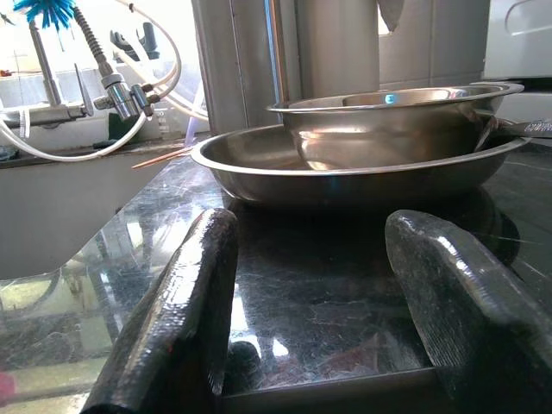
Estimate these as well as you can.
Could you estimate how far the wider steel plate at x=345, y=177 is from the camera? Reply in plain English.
From the viewpoint of this photo, the wider steel plate at x=345, y=177 is 128 millimetres away.
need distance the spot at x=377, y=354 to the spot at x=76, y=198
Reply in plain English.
The actual distance between the spot at x=377, y=354 and the spot at x=76, y=198 is close to 596 millimetres.
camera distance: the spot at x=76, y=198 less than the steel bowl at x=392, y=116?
No
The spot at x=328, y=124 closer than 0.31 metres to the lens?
Yes
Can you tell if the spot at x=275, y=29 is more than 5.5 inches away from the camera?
Yes
